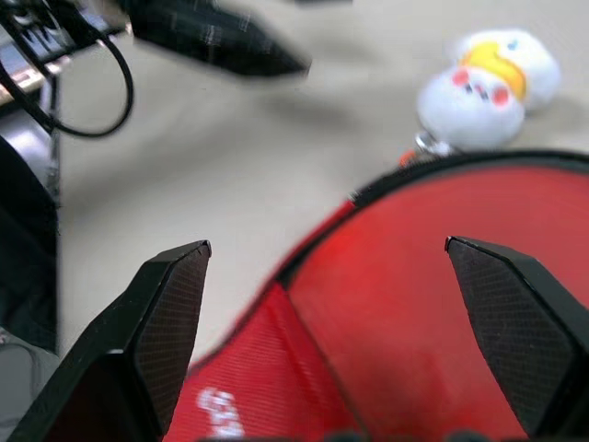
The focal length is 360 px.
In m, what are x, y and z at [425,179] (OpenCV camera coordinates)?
(0.070, -0.022, 0.188)

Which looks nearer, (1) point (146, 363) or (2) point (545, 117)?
(1) point (146, 363)

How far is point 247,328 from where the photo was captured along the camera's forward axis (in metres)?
0.16

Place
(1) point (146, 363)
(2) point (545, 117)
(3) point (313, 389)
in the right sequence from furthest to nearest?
(2) point (545, 117) > (3) point (313, 389) > (1) point (146, 363)

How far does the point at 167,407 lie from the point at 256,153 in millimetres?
188

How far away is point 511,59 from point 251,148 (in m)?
0.16

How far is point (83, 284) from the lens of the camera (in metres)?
0.21

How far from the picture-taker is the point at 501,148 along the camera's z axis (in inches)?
7.68

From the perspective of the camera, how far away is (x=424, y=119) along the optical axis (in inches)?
8.28

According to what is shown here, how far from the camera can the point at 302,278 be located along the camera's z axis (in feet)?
0.57

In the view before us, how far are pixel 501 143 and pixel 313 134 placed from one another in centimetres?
10.8

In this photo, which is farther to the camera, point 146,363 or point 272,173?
point 272,173

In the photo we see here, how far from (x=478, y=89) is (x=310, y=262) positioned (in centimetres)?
12.7

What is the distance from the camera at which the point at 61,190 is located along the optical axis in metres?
0.27

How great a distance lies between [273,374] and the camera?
0.15 m

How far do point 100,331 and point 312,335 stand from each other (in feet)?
0.36

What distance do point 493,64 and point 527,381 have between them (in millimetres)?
180

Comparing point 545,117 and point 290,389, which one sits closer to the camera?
point 290,389

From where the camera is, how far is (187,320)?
84 millimetres

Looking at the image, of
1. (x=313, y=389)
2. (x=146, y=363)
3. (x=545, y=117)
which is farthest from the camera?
(x=545, y=117)

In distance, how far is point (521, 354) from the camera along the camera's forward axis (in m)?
0.07

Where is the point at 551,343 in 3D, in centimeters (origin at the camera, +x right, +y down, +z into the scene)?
(4.5, 2.1, 6.3)

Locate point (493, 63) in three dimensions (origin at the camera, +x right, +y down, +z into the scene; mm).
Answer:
(109, -85, 193)
